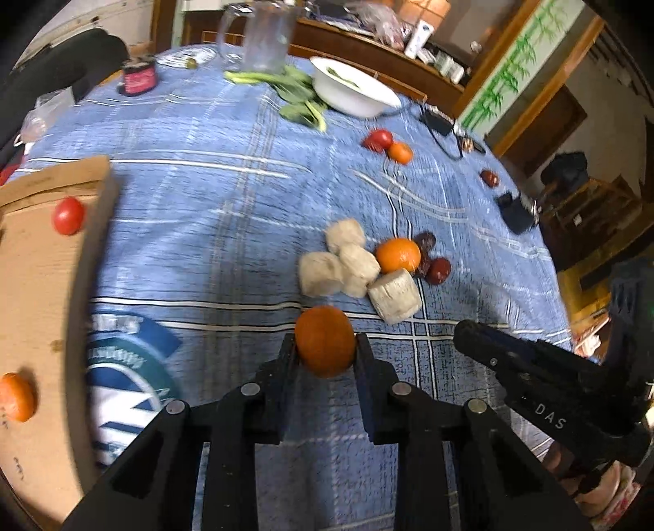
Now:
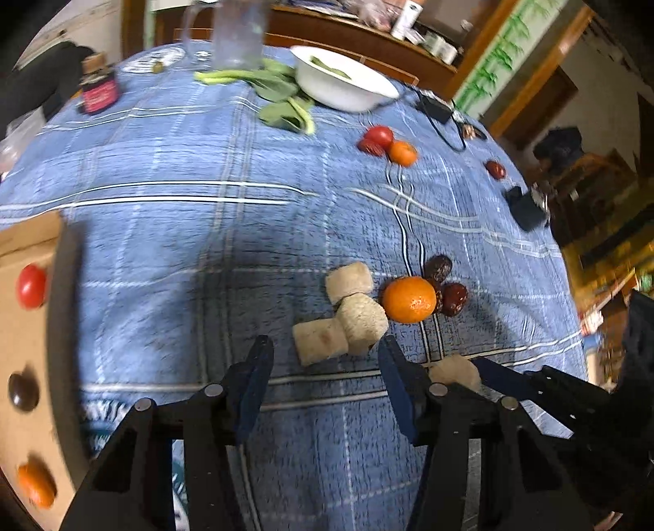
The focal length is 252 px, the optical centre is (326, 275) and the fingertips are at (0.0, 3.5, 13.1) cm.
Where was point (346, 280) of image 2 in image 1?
[343, 230]
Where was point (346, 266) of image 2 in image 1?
[345, 221]
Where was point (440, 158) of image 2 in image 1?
[434, 160]
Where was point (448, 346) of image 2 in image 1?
[431, 309]
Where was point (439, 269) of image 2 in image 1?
[424, 241]
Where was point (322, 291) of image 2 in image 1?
[322, 245]
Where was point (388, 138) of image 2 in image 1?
[389, 140]
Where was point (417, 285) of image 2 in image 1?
[406, 244]
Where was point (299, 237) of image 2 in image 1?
[306, 202]
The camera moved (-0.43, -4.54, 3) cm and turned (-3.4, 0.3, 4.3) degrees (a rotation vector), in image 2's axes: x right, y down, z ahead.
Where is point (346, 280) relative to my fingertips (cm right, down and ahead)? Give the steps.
Match in image 1: (343, 230)
Lens distortion: small
Corrected for the turn = (343, 230) rotated by (3.4, -0.3, -4.3) degrees = (338, 213)
Disparity in y = 213 - 280 = -67 px
Pixels from centre = 213 - 275 = -62 px
Depth = (focal length * move down - pixels from centre * move ahead) / disparity = (252 * (-4.54) - (-62) * 3) / (-67) = (-1144.08 - (-186)) / (-67) = -958.08 / (-67) = 14.3 cm
Right of the camera = (x - centre x) * depth / focal length = (346 - 326) * 14.3 / 252 = 1.1 cm
Down from the camera = (y - centre y) * depth / focal length = (280 - 275) * 14.3 / 252 = 0.3 cm
Offset = (right, down, depth) - fingertips = (1.1, 0.3, 14.3) - (0.0, 3.5, 13.1) = (1.1, -3.2, 1.2) cm
Would closing now pinch that exact spot? no
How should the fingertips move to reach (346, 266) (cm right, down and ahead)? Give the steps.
Match in image 1: (345, 221)
Lens distortion: small
Corrected for the turn = (345, 221) rotated by (3.4, -0.3, -4.3) degrees = (339, 204)
Disparity in y = 204 - 266 = -62 px
Pixels from centre = 204 - 275 = -71 px
Depth = (focal length * move down - pixels from centre * move ahead) / disparity = (252 * (-4.54) - (-71) * 3) / (-62) = (-1144.08 - (-213)) / (-62) = -931.08 / (-62) = 15.0 cm
Right of the camera = (x - centre x) * depth / focal length = (346 - 326) * 15.0 / 252 = 1.2 cm
Down from the camera = (y - centre y) * depth / focal length = (266 - 275) * 15.0 / 252 = -0.5 cm
Offset = (right, down, depth) - fingertips = (1.2, -0.5, 15.0) - (0.0, 3.5, 13.1) = (1.2, -4.0, 1.9) cm
Would closing now pinch that exact spot? no
